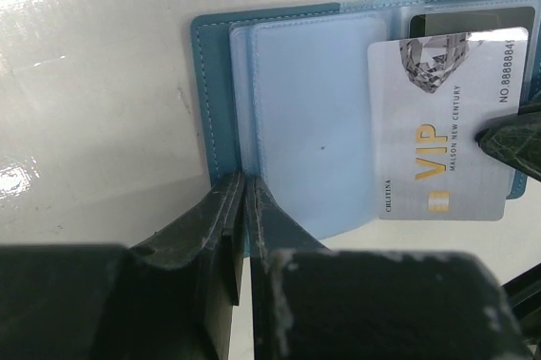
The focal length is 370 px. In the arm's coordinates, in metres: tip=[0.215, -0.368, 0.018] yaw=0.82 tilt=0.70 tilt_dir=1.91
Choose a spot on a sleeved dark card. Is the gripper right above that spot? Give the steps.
Sleeved dark card: at (472, 21)
Where the gripper would land: (241, 173)
Gap right in the image ~ 0.093 m
Gap up in the image ~ 0.061 m
Image right, in the arm's axes = (cos(yaw), sin(yaw)) = (cos(0.82), sin(0.82)) = (0.682, 0.731)
Image up, in the arm's axes = (-sin(yaw), cos(yaw)) = (-0.731, 0.682)
Move = gap right * image right + gap up * image up = 0.093 * (0.682, 0.731) + 0.061 * (-0.731, 0.682) = (0.019, 0.110) m
Goal = tip + move = (0.215, -0.368) + (0.019, 0.110) = (0.234, -0.258) m
Length of the move = sqrt(0.019**2 + 0.110**2) = 0.112 m
Lined up (within 0.02 m)? 0.112 >= 0.02, so no
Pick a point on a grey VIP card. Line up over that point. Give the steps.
Grey VIP card: at (434, 135)
Where the gripper would land: (241, 173)
Gap right in the image ~ 0.076 m
Gap up in the image ~ 0.015 m
Image right, in the arm's axes = (cos(yaw), sin(yaw)) = (cos(0.82), sin(0.82)) = (0.682, 0.731)
Image up, in the arm's axes = (-sin(yaw), cos(yaw)) = (-0.731, 0.682)
Move = gap right * image right + gap up * image up = 0.076 * (0.682, 0.731) + 0.015 * (-0.731, 0.682) = (0.041, 0.066) m
Goal = tip + move = (0.215, -0.368) + (0.041, 0.066) = (0.256, -0.302) m
Length of the move = sqrt(0.041**2 + 0.066**2) = 0.078 m
Lined up to begin with (within 0.02 m)? 0.078 >= 0.02, so no
